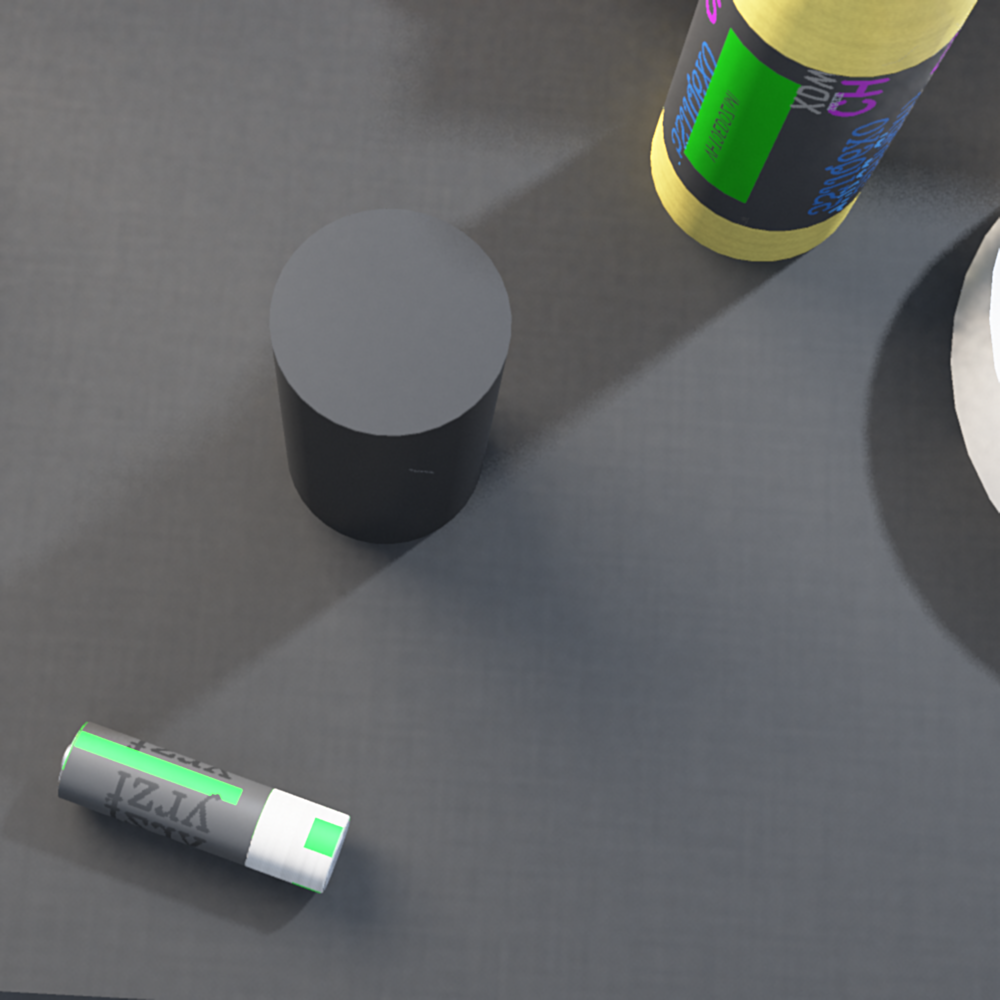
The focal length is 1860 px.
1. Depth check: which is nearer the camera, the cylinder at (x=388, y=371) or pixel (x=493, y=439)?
The cylinder at (x=388, y=371).
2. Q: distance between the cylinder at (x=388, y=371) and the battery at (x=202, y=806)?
8.8 cm.
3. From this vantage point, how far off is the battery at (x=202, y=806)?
32.2 cm.
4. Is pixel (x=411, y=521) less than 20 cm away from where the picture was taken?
No.
